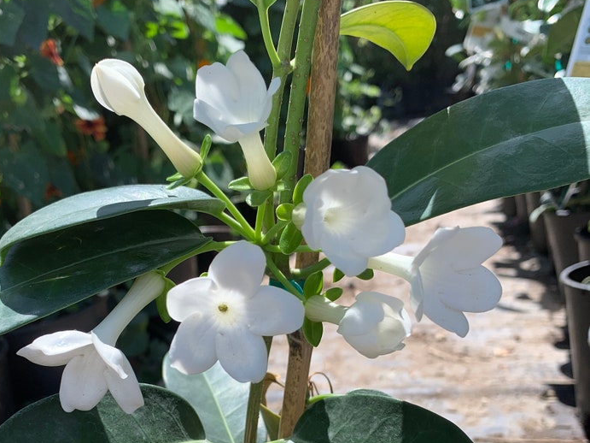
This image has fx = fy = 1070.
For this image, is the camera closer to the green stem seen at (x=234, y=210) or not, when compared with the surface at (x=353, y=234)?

No.

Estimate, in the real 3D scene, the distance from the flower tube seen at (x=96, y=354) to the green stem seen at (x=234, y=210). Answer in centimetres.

The estimated distance from the green stem seen at (x=234, y=210) to the flower tube seen at (x=96, y=354) is 7.0 cm.

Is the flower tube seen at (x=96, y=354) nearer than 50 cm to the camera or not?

Yes.

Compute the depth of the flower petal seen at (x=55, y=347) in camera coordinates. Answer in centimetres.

The depth of the flower petal seen at (x=55, y=347) is 33.4 cm.

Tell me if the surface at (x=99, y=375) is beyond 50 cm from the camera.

No.

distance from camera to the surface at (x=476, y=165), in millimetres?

Relative to the camera, the surface at (x=476, y=165) sits at a depth of 360 mm.

